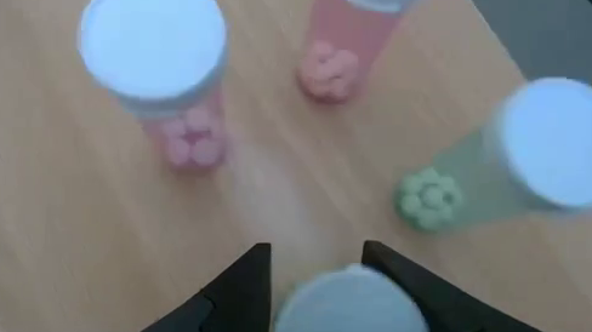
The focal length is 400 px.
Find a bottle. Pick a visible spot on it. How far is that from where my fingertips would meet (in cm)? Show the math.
Where the fingertips would meet: at (319, 259), depth ≈ 10.9 cm
Bottle: at (546, 160), depth ≈ 7.3 cm
Ahead = object depth − fingertip depth = 7.3 − 10.9 = -3.6 cm
Right of the fingertips ≈ 3.9 cm
Down from the fingertips ≈ -2.4 cm
Straight-line distance = √(ahead² + right² + down²) = √((-3.6)² + 3.9² + (-2.4)²) = 5.8 cm
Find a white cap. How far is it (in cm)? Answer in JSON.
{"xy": [152, 28], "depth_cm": 7.1}
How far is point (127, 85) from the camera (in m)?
0.069
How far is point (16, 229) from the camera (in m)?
0.120
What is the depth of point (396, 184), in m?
0.134
